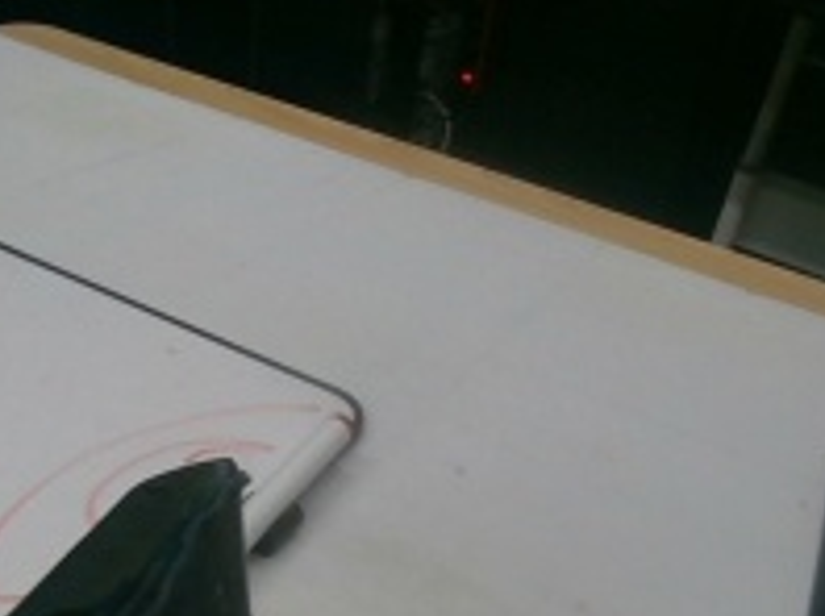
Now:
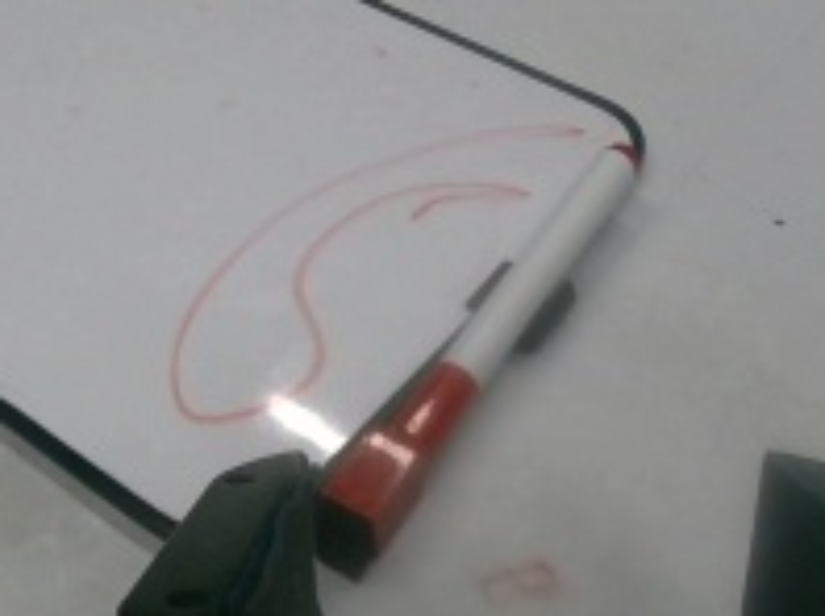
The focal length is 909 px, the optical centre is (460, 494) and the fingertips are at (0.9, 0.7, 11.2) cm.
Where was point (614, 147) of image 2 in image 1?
[337, 417]
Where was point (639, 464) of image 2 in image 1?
out of view
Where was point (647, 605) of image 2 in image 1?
out of view
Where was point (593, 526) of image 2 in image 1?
out of view
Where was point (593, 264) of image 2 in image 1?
[319, 496]
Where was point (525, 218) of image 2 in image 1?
[270, 464]
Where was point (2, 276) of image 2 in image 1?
out of view
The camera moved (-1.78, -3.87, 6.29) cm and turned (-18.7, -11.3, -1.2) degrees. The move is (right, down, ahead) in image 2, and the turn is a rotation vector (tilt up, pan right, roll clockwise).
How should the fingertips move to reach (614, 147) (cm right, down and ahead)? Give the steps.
Same point in image 1: (337, 417)
Lens distortion: small
Without the rotation = (337, 417) rotated by (18.7, 11.3, 1.2) degrees = (521, 98)
Disparity in x = 521 - 614 = -93 px
Pixels from centre = 521 - 460 = 61 px
Depth = (focal length * move right - pixels from centre * move ahead) / disparity = (909 * (-1.78) - 61 * 6.29) / (-93) = (-1618.02 - 383.69) / (-93) = -2001.71 / (-93) = 21.5 cm
Right of the camera = (x - centre x) * depth / focal length = (614 - 460) * 21.5 / 909 = 3.6 cm
Down from the camera = (y - centre y) * depth / focal length = (147 - 494) * 21.5 / 909 = -8.2 cm
From the fingertips = (right, down, depth) - fingertips = (3.6, -8.2, 21.5) - (0.9, 0.7, 11.2) = (2.7, -8.9, 10.3) cm
Would the fingertips close on that exact spot? no
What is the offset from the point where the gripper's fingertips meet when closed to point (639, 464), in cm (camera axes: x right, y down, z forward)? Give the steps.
Same point in image 1: out of view, so can't triangulate
Estimated depth ≈ 18.4 cm
Right of the camera = (x - centre x) * depth / focal length = (639 - 460) * 18.4 / 909 = 3.6 cm
Down from the camera = (y - centre y) * depth / focal length = (464 - 494) * 18.4 / 909 = -0.6 cm
From the fingertips = (right, down, depth) - fingertips = (3.6, -0.6, 18.4) - (0.9, 0.7, 11.2) = (2.7, -1.3, 7.2) cm
Would the fingertips close on that exact spot? no
